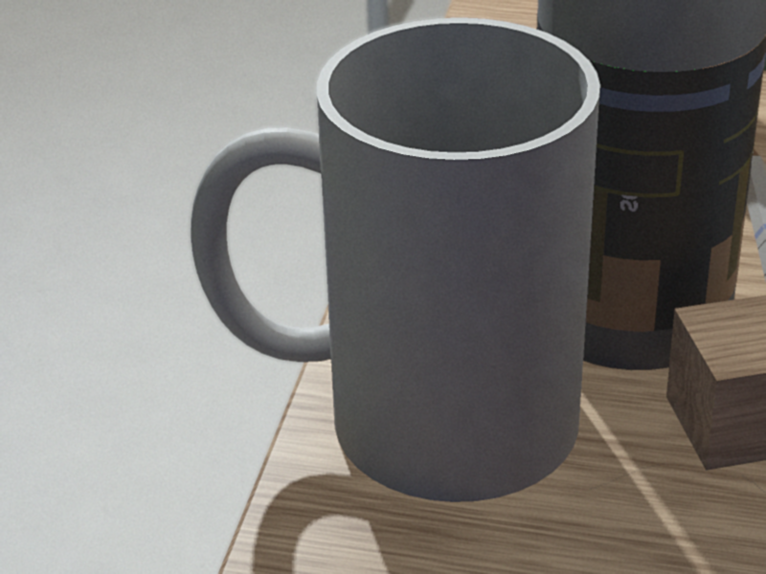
In this image, the depth of the mug at (437, 251) is roughly 0.41 metres.
distance from the spot at pixel (302, 454) to the mug at (437, 251) is roughly 0.09 metres
The spot at pixel (371, 351) has a depth from the camera of 0.44 metres.
